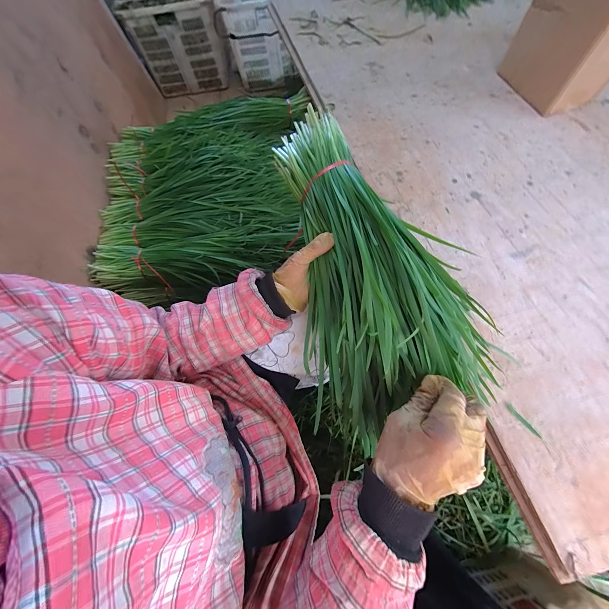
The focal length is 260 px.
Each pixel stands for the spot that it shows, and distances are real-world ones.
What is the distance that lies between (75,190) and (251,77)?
118.6cm

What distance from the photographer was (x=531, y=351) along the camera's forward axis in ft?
1.330

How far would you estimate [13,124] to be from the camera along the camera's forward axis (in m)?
0.538

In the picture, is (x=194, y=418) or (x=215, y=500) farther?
(x=194, y=418)

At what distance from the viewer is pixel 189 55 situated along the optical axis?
4.240 ft

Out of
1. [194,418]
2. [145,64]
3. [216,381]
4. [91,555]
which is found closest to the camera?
[91,555]

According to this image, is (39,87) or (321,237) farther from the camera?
(39,87)

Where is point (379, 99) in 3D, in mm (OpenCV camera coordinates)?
(207, -566, 716)

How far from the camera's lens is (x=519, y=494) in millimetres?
344

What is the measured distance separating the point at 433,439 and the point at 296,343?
0.242m

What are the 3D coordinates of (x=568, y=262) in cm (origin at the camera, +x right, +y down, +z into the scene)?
(47.5, -7.5, 46.8)

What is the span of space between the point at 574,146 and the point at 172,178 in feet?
3.269

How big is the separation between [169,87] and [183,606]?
6.456ft

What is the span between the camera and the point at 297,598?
0.791 feet

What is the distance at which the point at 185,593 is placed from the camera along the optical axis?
17.0 centimetres

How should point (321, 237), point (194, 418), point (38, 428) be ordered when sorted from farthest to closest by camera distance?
point (321, 237) → point (194, 418) → point (38, 428)

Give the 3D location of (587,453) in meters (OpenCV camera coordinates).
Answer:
(0.377, 0.199, 0.346)

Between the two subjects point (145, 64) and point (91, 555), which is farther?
point (145, 64)

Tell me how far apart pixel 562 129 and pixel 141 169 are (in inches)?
44.68

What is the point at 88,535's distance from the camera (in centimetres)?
12.2

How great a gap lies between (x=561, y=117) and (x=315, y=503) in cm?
99.7

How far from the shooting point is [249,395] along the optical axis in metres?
0.391

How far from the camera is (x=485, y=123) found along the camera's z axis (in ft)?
2.128
